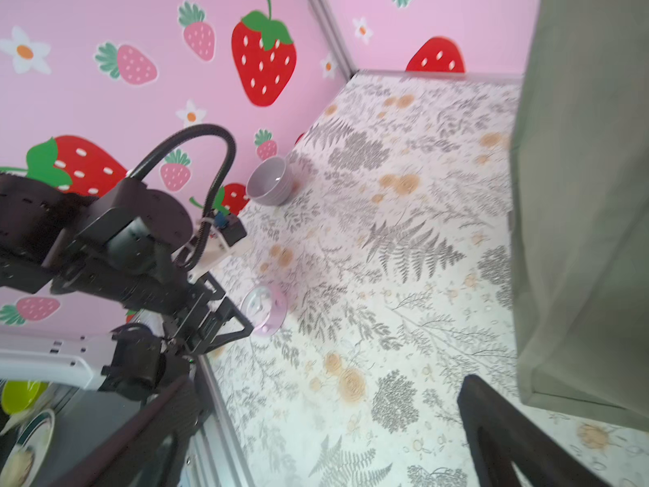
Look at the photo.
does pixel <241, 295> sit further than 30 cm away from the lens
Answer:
Yes
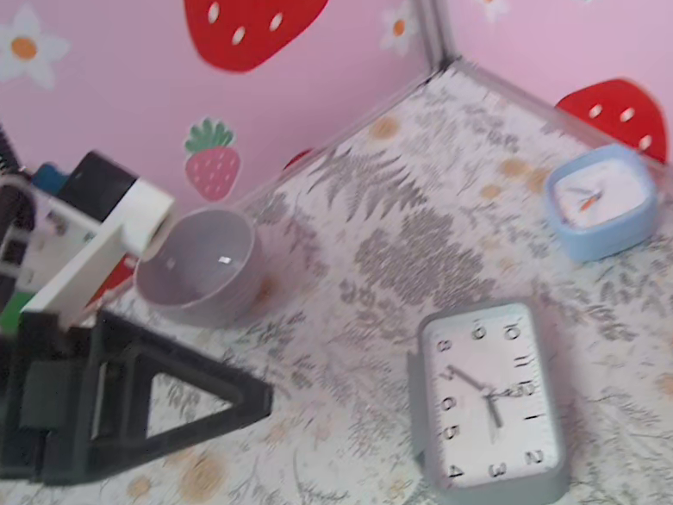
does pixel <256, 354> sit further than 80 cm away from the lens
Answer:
No
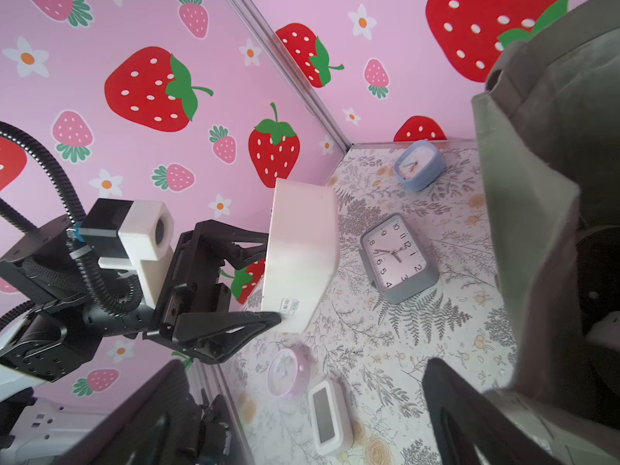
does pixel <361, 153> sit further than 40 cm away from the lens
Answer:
Yes
